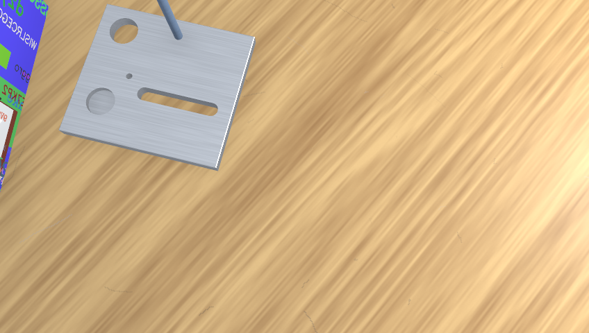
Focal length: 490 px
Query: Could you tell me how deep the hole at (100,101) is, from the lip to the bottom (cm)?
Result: 0.4 cm
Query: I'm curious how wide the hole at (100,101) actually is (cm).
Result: 1.9 cm
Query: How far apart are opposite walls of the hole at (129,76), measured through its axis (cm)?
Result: 0.4 cm
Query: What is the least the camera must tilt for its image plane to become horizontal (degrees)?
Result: 14°
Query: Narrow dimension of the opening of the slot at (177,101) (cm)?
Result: 0.9 cm
